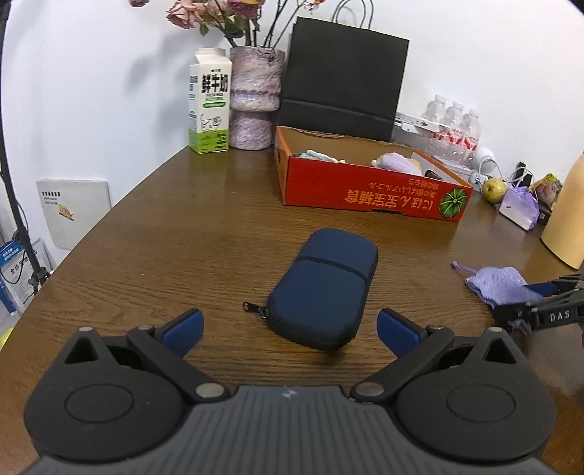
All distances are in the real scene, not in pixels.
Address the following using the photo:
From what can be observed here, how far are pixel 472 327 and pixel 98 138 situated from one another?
39.72 inches

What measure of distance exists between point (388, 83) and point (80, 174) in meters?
0.991

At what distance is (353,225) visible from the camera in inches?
13.94

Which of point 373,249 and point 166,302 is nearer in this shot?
point 166,302

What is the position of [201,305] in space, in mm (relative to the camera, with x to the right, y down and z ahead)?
(-74, 51, 214)

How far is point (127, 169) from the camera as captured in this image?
2.393 feet

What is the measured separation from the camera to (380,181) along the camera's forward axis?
363mm

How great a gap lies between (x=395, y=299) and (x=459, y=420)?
216 millimetres

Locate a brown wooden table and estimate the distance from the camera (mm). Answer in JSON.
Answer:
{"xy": [153, 255], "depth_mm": 256}

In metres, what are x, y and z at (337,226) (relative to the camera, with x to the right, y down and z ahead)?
(0.061, -0.023, 0.349)

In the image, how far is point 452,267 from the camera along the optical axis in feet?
0.995

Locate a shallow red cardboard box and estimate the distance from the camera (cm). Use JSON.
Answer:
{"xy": [372, 190], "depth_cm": 37.2}

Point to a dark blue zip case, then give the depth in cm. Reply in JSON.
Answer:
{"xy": [324, 288], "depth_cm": 20.8}

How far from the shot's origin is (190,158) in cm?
51.3

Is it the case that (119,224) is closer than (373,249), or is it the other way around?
(373,249)

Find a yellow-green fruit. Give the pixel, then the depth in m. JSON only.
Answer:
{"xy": [493, 190], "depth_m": 0.550}

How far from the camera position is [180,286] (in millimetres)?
228

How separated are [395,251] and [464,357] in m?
0.250

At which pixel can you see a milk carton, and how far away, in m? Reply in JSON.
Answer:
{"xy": [210, 102], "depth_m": 0.488}

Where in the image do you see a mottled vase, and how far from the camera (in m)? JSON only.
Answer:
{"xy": [255, 98], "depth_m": 0.514}

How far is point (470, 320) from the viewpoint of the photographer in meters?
0.228

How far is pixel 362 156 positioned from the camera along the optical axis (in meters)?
0.571
